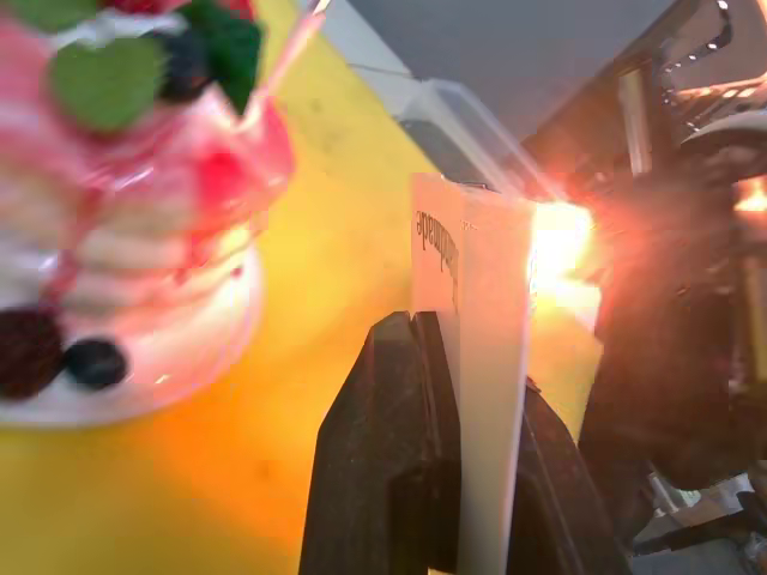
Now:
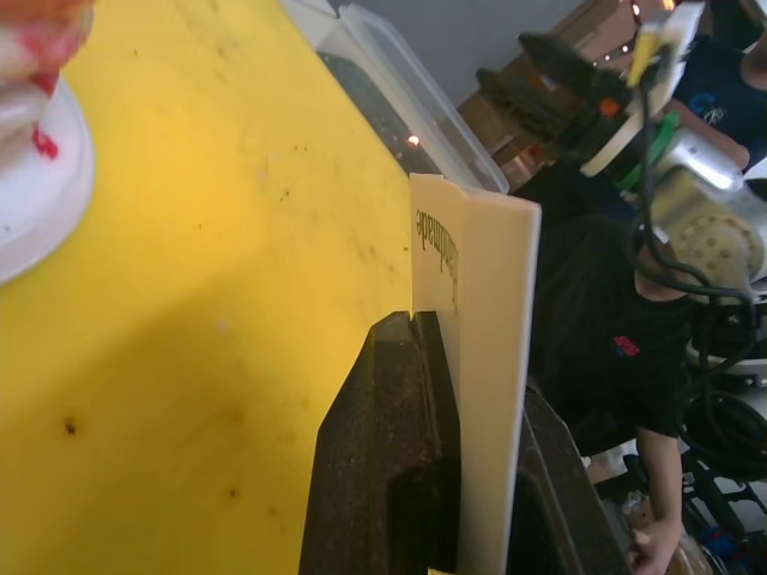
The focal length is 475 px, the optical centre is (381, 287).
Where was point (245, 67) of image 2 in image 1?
[345, 157]
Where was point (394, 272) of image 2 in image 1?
hidden
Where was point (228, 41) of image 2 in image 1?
[331, 136]
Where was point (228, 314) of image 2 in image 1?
hidden
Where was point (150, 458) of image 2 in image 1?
hidden
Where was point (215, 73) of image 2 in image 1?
[324, 169]
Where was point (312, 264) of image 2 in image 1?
hidden
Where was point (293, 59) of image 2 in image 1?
[380, 135]
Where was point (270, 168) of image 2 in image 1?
[373, 245]
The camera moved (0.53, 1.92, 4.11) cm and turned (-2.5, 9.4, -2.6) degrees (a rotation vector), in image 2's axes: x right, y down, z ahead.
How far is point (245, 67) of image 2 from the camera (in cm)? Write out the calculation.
In image 1: (345, 157)
Lens distortion: small
Without the rotation = (345, 157) rotated by (2.5, -9.4, 2.6) degrees = (271, 127)
Parallax in y = 127 - 67 = 60 px
Pixels from centre = 127 - 287 = -160 px
Depth = (focal length * move down - pixels from centre * move ahead) / parallax = (475 * 1.92 - (-160) * 4.11) / 60 = (912 - (-657.6)) / 60 = 1569.6 / 60 = 26.2 cm
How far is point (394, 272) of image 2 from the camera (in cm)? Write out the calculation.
In image 1: hidden, so can't triangulate
Estimated depth ≈ 26.3 cm
